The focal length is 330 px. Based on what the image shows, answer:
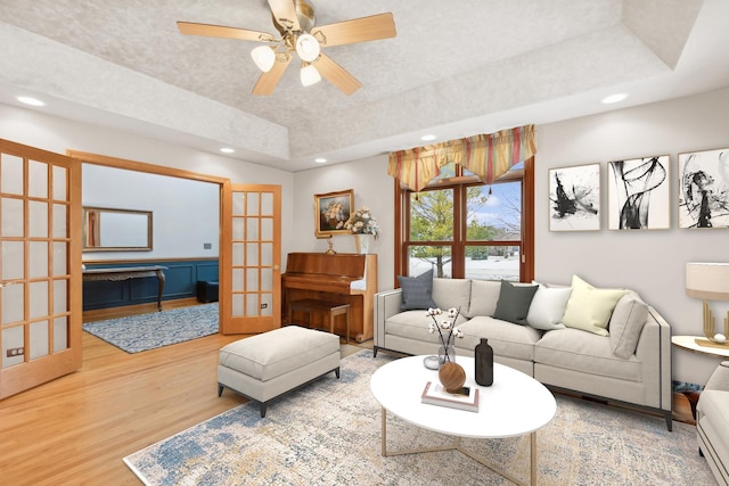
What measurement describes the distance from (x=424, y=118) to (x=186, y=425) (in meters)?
3.36

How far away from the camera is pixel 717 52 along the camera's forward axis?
2168 millimetres

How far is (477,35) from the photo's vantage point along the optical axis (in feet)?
8.40

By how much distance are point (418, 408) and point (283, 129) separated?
13.1 feet

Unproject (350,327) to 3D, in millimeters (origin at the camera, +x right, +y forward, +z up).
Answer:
(-190, 4465, -1126)

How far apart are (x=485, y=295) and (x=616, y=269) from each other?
1186mm

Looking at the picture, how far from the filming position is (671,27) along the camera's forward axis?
6.75 ft

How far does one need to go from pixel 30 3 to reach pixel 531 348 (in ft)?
14.5

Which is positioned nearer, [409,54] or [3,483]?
[3,483]

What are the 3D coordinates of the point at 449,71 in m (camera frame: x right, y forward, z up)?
(0.79, 3.09, 1.59)

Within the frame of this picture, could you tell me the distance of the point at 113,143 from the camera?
11.7ft

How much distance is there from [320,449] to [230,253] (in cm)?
329

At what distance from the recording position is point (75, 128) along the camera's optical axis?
3.32m

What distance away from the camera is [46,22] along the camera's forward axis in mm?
2420

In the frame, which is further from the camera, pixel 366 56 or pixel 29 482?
pixel 366 56

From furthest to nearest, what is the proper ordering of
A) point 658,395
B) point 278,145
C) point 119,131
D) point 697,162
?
point 278,145 → point 119,131 → point 697,162 → point 658,395

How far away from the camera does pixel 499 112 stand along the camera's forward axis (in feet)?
10.1

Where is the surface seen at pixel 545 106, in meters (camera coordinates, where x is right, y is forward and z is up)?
(1.61, 2.97, 1.22)

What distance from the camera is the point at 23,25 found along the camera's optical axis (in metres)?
2.47

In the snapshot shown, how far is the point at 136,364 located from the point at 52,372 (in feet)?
2.09

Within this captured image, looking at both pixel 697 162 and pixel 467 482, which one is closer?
pixel 467 482

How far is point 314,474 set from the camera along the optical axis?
1834 mm

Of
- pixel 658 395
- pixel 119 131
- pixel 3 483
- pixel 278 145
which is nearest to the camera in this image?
pixel 3 483
